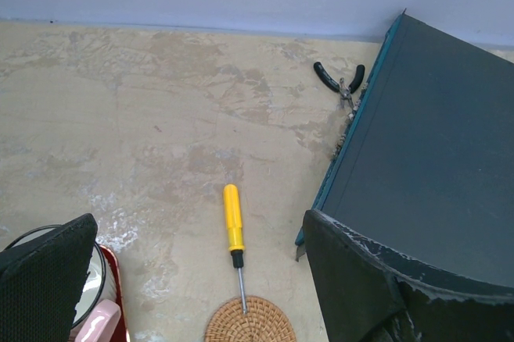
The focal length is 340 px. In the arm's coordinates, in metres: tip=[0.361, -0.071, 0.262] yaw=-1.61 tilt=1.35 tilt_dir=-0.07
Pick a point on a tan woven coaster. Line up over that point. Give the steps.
Tan woven coaster: pixel (261, 327)
Where the gripper would land: (184, 296)
Error right in the image ~ 0.082 m
Error up in the image ~ -0.030 m
Image right, in the arm's axes = (cos(yaw), sin(yaw)) = (cos(-1.61), sin(-1.61)) = (-0.039, -0.999)
Image up, in the arm's axes = (-sin(yaw), cos(yaw)) = (0.999, -0.039)
Move = error right * image right + error up * image up = 0.082 * (-0.039, -0.999) + (-0.030) * (0.999, -0.039) = (-0.033, -0.081) m
Target = tip + move = (0.361, -0.071) + (-0.033, -0.081) = (0.328, -0.152) m
Length of the move = sqrt((-0.033)**2 + (-0.081)**2) = 0.087 m
Lined up already (within 0.02 m)? 0.087 >= 0.02, so no
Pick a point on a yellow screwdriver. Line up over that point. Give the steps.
Yellow screwdriver: pixel (231, 197)
Where the gripper would land: (184, 296)
Error right in the image ~ 0.051 m
Error up in the image ~ 0.111 m
Image right, in the arm's axes = (cos(yaw), sin(yaw)) = (cos(-1.61), sin(-1.61)) = (-0.039, -0.999)
Image up, in the arm's axes = (-sin(yaw), cos(yaw)) = (0.999, -0.039)
Move = error right * image right + error up * image up = 0.051 * (-0.039, -0.999) + 0.111 * (0.999, -0.039) = (0.109, -0.055) m
Target = tip + move = (0.361, -0.071) + (0.109, -0.055) = (0.470, -0.126) m
Length of the move = sqrt(0.109**2 + (-0.055)**2) = 0.122 m
Lined up already (within 0.02 m)? 0.122 >= 0.02, so no
